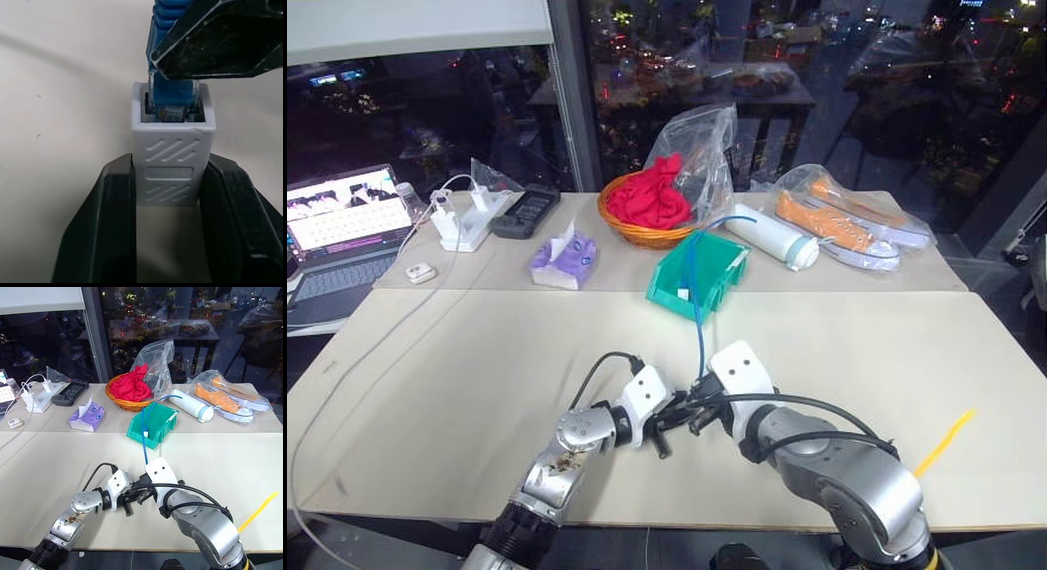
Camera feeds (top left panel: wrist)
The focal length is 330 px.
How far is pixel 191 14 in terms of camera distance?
6.7 centimetres

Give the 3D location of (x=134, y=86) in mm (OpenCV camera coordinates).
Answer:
(-2, -15, 89)

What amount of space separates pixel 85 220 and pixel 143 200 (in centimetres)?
3.0

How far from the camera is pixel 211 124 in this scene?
0.078 meters

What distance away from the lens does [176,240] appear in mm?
90

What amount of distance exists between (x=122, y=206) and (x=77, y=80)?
0.078 meters

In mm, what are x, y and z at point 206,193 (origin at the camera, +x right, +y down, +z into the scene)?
(17, 14, 87)

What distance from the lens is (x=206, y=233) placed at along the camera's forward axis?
0.085 meters

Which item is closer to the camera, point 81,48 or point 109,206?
point 109,206

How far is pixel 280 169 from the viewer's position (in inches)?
4.07

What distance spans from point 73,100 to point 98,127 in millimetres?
18

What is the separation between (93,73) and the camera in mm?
137

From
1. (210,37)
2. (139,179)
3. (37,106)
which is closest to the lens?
(210,37)

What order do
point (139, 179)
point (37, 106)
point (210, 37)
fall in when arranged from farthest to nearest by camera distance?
point (37, 106) → point (139, 179) → point (210, 37)

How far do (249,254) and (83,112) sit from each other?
81mm

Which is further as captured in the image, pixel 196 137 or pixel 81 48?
pixel 81 48

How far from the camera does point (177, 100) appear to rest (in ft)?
0.264

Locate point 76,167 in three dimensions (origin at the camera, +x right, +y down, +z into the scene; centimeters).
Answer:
(-2.1, 0.8, 10.5)

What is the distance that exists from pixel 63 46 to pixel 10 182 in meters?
0.073

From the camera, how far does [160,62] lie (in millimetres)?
72

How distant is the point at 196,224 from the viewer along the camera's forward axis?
9.3cm

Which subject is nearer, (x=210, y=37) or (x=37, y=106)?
(x=210, y=37)
